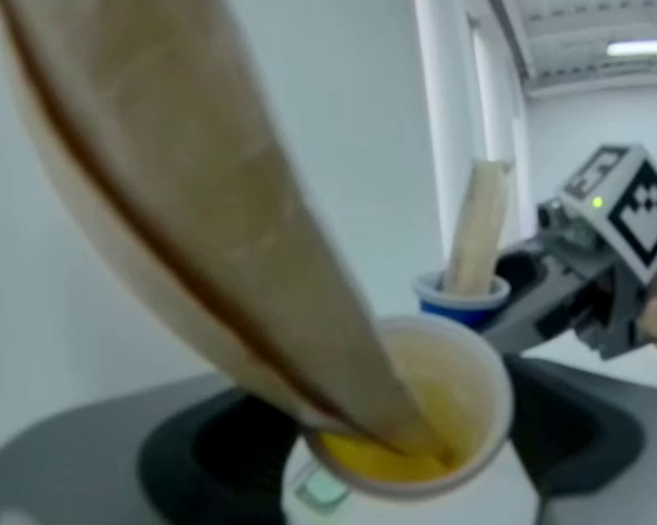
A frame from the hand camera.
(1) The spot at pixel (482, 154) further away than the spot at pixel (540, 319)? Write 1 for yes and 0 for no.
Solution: 1
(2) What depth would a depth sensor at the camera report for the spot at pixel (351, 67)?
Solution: 62.7cm
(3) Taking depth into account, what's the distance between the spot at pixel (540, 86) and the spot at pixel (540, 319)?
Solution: 405.5cm
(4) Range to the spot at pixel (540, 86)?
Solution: 223.4cm
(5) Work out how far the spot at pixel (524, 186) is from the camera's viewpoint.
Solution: 207.8cm
